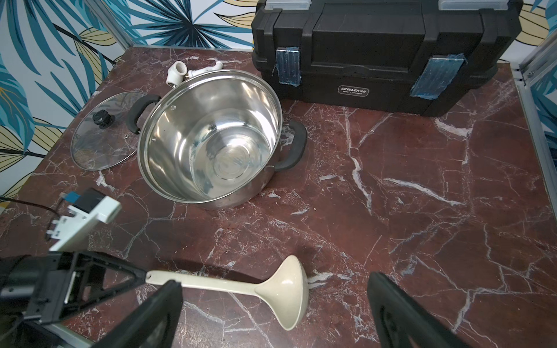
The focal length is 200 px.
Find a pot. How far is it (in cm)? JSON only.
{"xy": [207, 145], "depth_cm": 46.4}
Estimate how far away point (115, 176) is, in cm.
47.4
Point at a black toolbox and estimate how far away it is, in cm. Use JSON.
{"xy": [366, 45], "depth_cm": 32.3}
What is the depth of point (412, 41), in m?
0.300
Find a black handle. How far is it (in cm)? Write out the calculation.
Location: (138, 108)
Edge pixels: (129, 129), (151, 94)
Size in the image = √((151 - 129)² + (129 - 94)²) = 41 px
True size ≈ 7.9 cm
Distance from the camera = focal length × true size / size in the image = 200 × 7.9 / 41 = 38.5 cm
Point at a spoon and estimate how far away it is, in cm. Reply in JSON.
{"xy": [283, 291], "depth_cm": 29.4}
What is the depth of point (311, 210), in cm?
37.4
